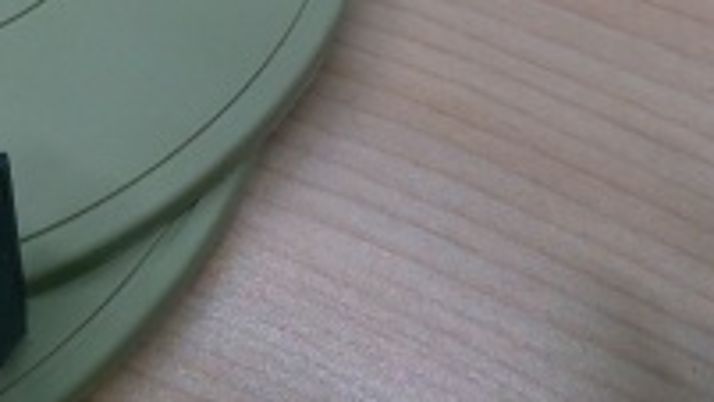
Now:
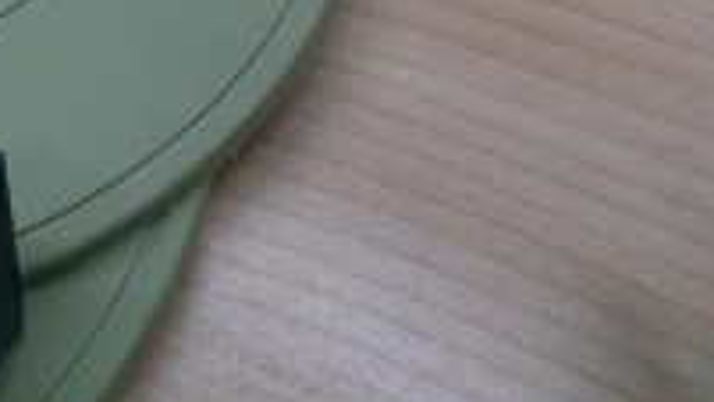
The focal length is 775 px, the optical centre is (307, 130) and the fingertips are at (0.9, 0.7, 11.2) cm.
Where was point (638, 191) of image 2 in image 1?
[675, 129]
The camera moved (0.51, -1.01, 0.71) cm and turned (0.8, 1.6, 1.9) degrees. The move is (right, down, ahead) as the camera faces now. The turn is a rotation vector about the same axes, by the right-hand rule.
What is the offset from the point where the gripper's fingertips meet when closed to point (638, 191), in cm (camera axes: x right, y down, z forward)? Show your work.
Match in image 1: (675, 129)
Lens distortion: small
With the camera's turn undone = (675, 129) rotated by (-0.8, -1.6, -1.9) degrees = (649, 128)
Parallax in y = 128 - 191 = -63 px
Pixels from centre = 128 - 130 = -2 px
Depth = (focal length * move down - pixels from centre * move ahead) / parallax = (775 * (-1.01) - (-2) * 0.71) / (-63) = (-782.75 - (-1.42)) / (-63) = -781.33 / (-63) = 12.4 cm
Right of the camera = (x - centre x) * depth / focal length = (638 - 307) * 12.4 / 775 = 5.3 cm
Down from the camera = (y - centre y) * depth / focal length = (191 - 130) * 12.4 / 775 = 1.0 cm
From the fingertips = (right, down, depth) - fingertips = (5.3, 1.0, 12.4) - (0.9, 0.7, 11.2) = (4.4, 0.3, 1.2) cm
Between the fingers? maybe
